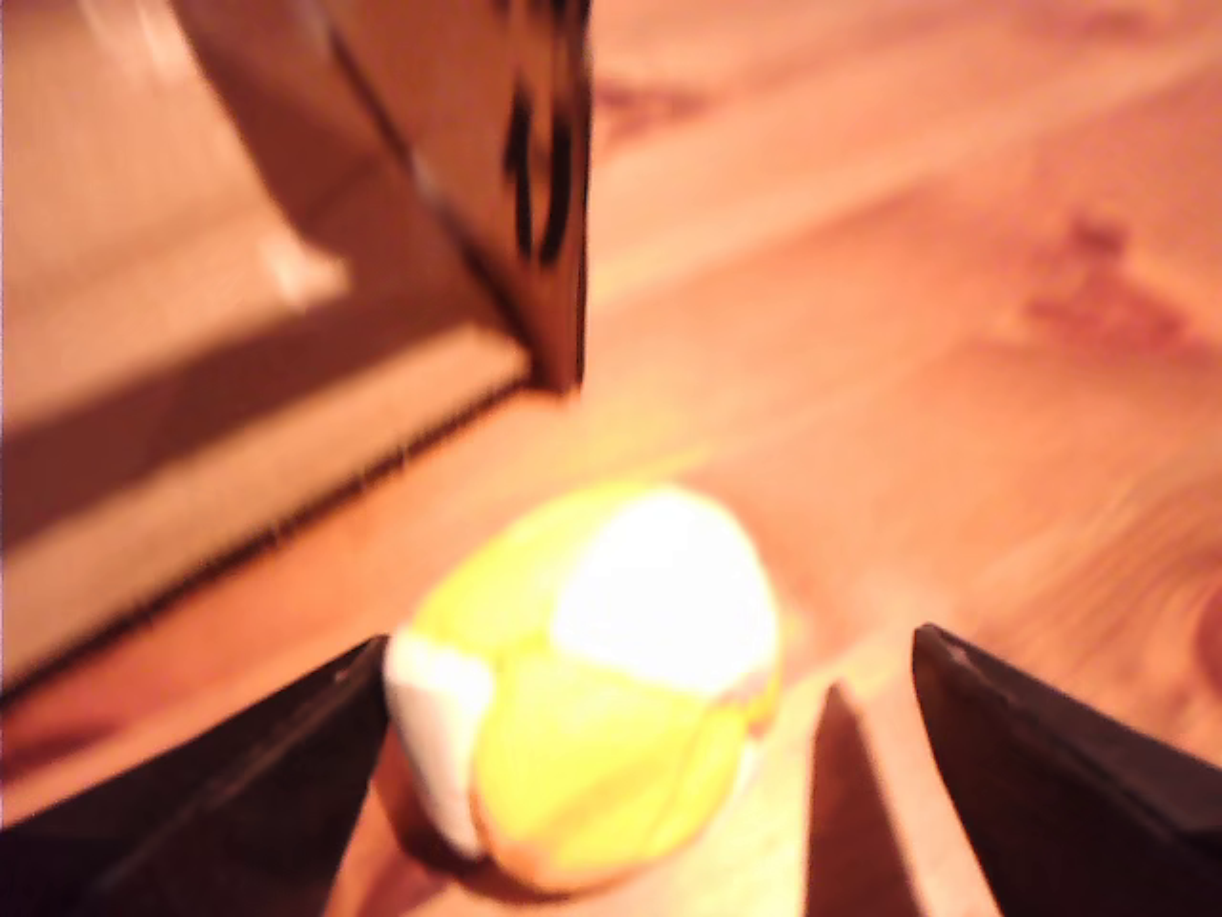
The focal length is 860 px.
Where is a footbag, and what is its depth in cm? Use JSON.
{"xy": [590, 681], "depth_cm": 10.2}
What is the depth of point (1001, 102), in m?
0.240
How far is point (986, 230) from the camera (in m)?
0.212
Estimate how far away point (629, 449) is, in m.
0.171
